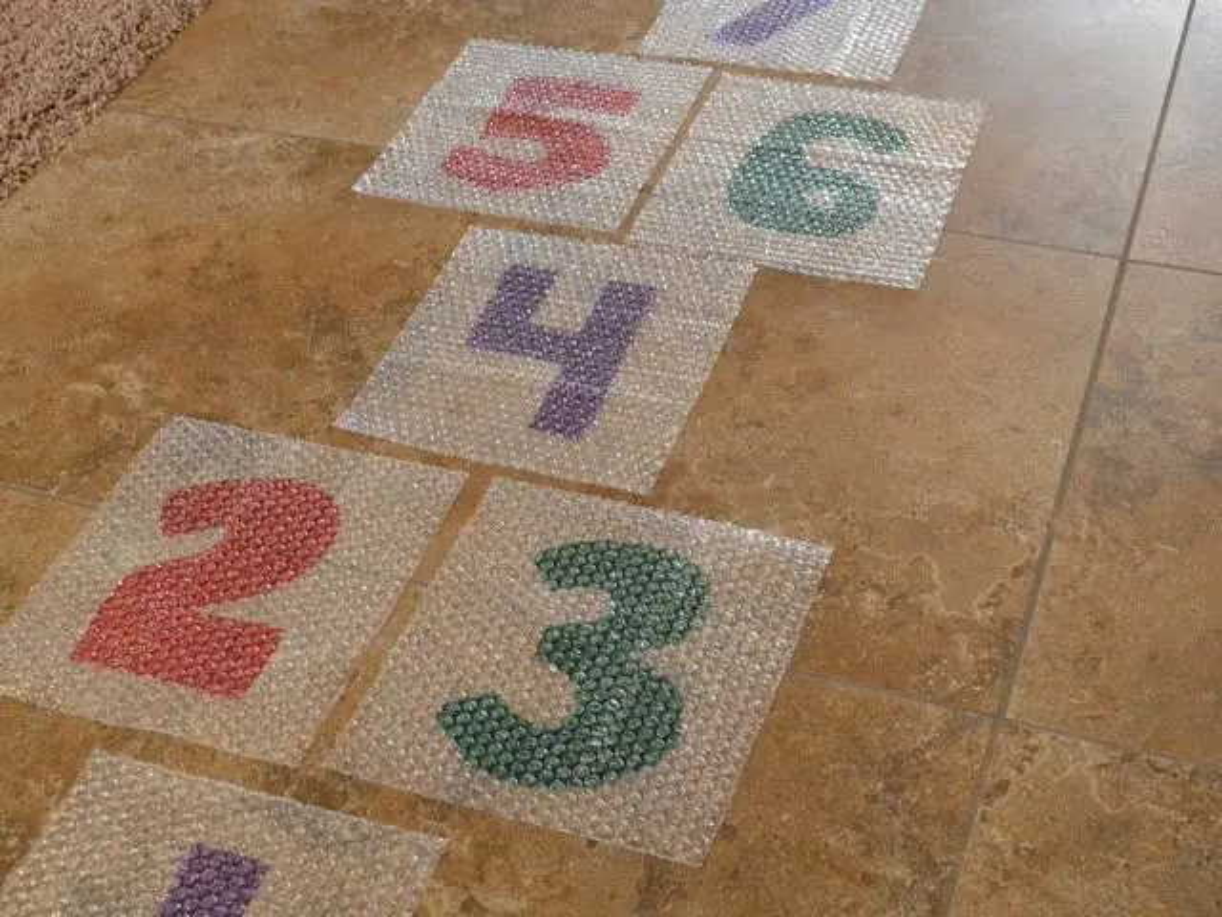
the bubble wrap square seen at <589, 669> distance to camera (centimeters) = 149.3
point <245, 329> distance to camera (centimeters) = 174.7
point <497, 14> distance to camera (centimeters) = 202.7
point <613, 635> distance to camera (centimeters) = 150.9
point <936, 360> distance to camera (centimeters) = 166.4
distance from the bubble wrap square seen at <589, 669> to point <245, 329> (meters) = 0.422
